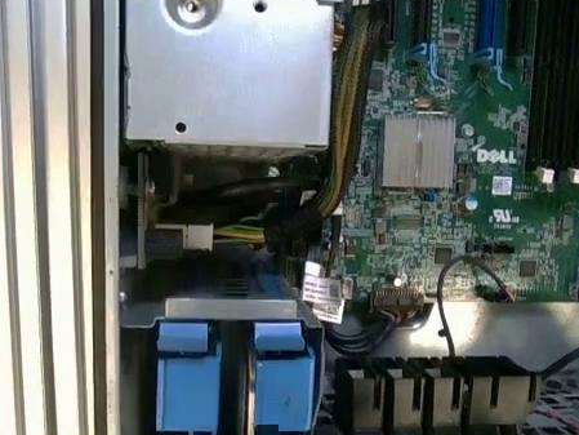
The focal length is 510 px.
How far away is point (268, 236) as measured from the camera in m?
0.238

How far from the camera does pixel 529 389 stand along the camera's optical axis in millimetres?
256

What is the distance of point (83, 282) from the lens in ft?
1.012

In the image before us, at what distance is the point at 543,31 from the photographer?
31.9cm

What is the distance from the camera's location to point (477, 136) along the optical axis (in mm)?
320

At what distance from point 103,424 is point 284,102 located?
0.372ft

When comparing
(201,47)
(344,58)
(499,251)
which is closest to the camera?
(201,47)

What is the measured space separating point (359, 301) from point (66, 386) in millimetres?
195

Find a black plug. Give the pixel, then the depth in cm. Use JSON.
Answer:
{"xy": [290, 229], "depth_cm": 23.8}

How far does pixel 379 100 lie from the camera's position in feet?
1.012

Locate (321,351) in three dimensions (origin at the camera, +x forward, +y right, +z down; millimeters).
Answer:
(177, 11, 47)

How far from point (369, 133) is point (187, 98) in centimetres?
17.5

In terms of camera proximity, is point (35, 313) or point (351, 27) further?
point (35, 313)

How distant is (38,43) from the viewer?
0.973 feet

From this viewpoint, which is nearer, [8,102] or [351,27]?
[351,27]

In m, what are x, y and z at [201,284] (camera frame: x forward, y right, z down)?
(0.196, -0.034, 0.026)

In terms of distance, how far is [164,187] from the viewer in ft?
0.623

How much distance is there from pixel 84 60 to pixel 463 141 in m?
0.234
